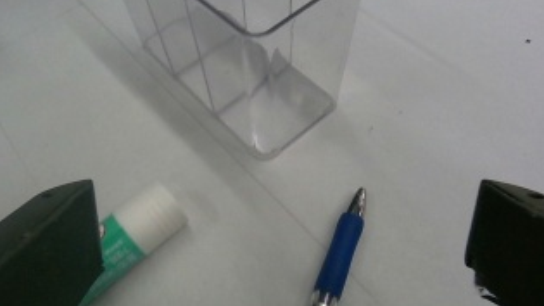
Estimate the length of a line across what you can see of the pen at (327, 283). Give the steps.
True span ≈ 1.2 cm
Edge pixels: (317, 280), (343, 289)
Apparent span = √((343 − 317)² + (289 − 280)²) = 28 px
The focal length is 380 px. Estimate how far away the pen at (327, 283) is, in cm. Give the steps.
Distance = focal length × true span ÷ apparent span = 380 × 1.2 ÷ 28 = 16.3 cm
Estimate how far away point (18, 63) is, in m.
0.252
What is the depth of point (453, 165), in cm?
19.4
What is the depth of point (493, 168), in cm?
19.1
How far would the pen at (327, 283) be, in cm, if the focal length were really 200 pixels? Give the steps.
Distance = focal length × true span ÷ apparent span = 200 × 1.2 ÷ 28 = 8.6 cm
